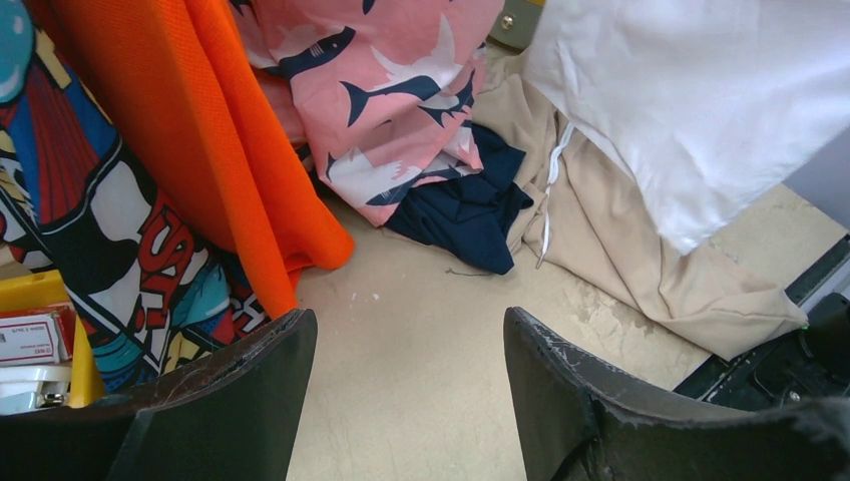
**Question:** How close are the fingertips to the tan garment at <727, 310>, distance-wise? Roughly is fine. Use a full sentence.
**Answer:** From the end effector fingertips to the tan garment at <727, 310> it is 44 cm.

